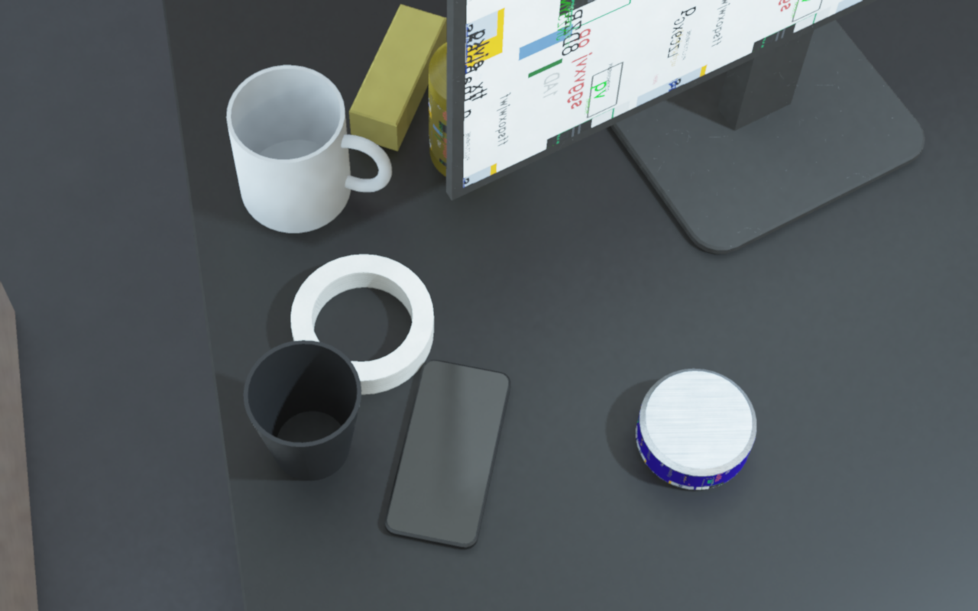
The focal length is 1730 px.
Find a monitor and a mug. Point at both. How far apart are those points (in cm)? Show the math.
Monitor: at (694, 141), depth ≈ 139.1 cm
Mug: at (294, 130), depth ≈ 137.7 cm
Gap in the image plane ≈ 32.0 cm
Depth gap = 139.1 - 137.7 = 1.4 cm
Distance = √(gap in the image plane² + depth gap²) = √(32.0² + 1.4²) = 32.0 cm
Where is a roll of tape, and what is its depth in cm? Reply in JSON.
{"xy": [380, 279], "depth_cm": 131.7}
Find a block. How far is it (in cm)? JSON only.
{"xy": [397, 77], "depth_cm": 137.9}
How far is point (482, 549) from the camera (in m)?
1.24
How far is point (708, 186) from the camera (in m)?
1.37
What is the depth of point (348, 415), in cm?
124.3
